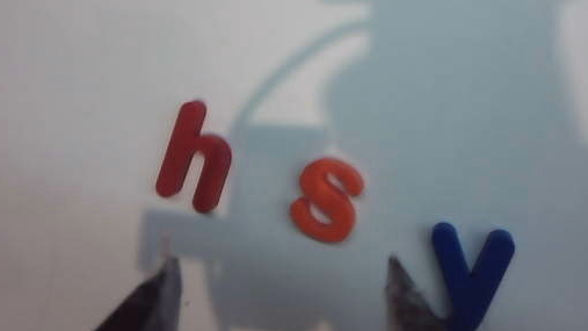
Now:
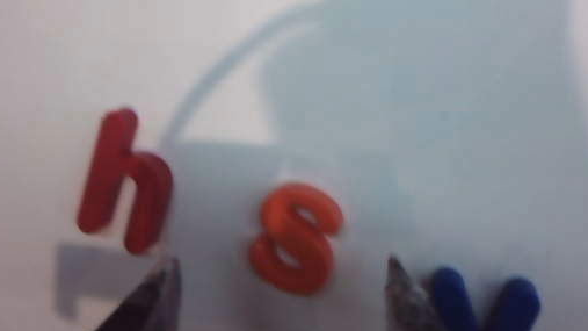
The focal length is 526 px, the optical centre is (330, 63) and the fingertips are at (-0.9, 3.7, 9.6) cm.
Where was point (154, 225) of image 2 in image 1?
[217, 192]
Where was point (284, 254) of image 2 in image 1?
[317, 213]
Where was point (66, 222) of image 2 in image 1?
[148, 189]
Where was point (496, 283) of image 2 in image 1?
[483, 233]
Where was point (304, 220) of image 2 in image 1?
[334, 187]
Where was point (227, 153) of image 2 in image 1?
[275, 136]
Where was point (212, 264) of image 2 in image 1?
[262, 220]
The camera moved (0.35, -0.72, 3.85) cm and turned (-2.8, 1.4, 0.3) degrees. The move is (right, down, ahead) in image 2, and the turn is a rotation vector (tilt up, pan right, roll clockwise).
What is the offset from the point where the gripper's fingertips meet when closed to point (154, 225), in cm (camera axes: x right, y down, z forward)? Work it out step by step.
In image 1: (217, 192)
Lens distortion: small
Without the rotation = (217, 192) rotated by (2.8, -1.4, -0.3) degrees = (205, 166)
Shift in y = 166 - 225 = -59 px
Pixels from centre = 166 - 63 = 103 px
Depth = (focal length × move down - pixels from centre × move ahead) / shift = (526 × (-0.72) - 103 × 3.85) / (-59) = (-378.72 - 396.55) / (-59) = -775.27 / (-59) = 13.1 cm
Right of the camera = (x - centre x) × depth / focal length = (154 - 330) × 13.1 / 526 = -4.4 cm
Down from the camera = (y - centre y) × depth / focal length = (225 - 63) × 13.1 / 526 = 4.0 cm
Offset = (right, down, depth) - fingertips = (-4.4, 4.0, 13.1) - (-0.9, 3.7, 9.6) = (-3.5, 0.3, 3.5) cm
If I closed now, would that point be between the fingertips? no
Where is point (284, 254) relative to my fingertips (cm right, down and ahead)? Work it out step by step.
In image 1: (317, 213)
Lens distortion: small
Without the rotation = (317, 213) rotated by (2.8, -1.4, -0.3) degrees = (305, 186)
Shift in y = 186 - 254 = -68 px
Pixels from centre = 186 - 63 = 123 px
Depth = (focal length × move down - pixels from centre × move ahead) / shift = (526 × (-0.72) - 123 × 3.85) / (-68) = (-378.72 - 473.55) / (-68) = -852.27 / (-68) = 12.5 cm
Right of the camera = (x - centre x) × depth / focal length = (284 - 330) × 12.5 / 526 = -1.1 cm
Down from the camera = (y - centre y) × depth / focal length = (254 - 63) × 12.5 / 526 = 4.5 cm
Offset = (right, down, depth) - fingertips = (-1.1, 4.5, 12.5) - (-0.9, 3.7, 9.6) = (-0.2, 0.8, 2.9) cm
If I closed now, would that point be between the fingertips? no
